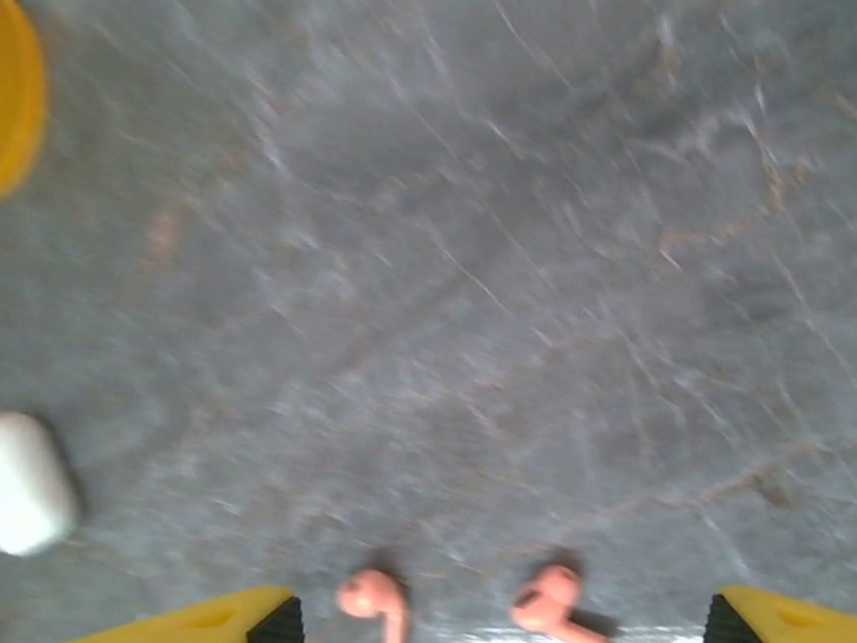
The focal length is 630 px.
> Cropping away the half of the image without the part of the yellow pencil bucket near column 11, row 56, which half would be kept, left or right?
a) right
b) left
b) left
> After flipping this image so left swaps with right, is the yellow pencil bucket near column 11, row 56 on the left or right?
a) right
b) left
a) right
